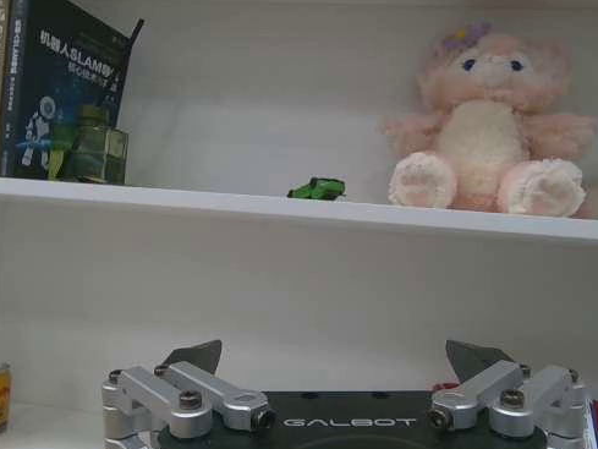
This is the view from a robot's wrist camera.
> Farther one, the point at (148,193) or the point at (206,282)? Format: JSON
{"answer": "point at (206,282)"}
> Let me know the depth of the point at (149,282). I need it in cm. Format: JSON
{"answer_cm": 76.3}
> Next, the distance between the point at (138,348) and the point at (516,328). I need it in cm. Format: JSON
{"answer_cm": 57.7}
